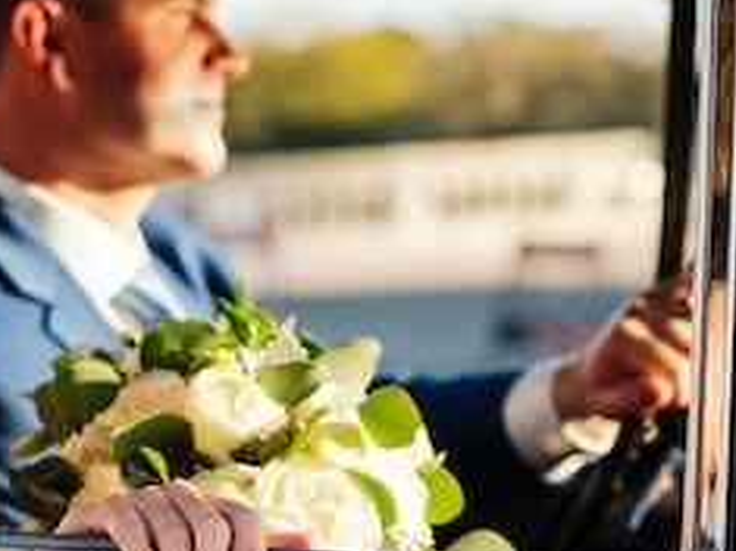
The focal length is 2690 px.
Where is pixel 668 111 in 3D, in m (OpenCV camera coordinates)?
(0.42, -0.23, 3.79)

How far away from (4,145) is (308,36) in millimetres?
40526

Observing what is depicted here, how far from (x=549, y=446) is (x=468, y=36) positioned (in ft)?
124

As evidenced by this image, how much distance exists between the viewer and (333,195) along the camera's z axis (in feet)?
79.4

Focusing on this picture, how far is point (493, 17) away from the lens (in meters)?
39.5

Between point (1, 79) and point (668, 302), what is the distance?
110 centimetres

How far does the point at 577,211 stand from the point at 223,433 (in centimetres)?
2132

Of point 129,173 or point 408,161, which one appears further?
point 408,161

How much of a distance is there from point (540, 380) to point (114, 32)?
34.0 inches

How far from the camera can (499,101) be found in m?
38.4

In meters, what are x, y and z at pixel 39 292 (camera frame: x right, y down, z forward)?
(-0.44, 0.02, 3.61)

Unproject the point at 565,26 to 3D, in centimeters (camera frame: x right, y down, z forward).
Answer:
(284, -359, 3916)

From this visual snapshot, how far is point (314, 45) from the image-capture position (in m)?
43.9

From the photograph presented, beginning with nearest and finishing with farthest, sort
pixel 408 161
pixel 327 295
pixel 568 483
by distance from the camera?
pixel 568 483 → pixel 327 295 → pixel 408 161

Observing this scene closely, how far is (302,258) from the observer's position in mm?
23075

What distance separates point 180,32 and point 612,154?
20.8m

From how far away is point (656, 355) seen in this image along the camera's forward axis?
3.39m

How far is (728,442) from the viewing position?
74.4 inches

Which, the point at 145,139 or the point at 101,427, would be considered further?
the point at 145,139

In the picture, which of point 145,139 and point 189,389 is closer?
point 189,389

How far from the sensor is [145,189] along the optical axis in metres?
3.99

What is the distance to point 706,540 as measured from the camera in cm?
187

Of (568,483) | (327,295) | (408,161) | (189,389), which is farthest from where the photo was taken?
(408,161)
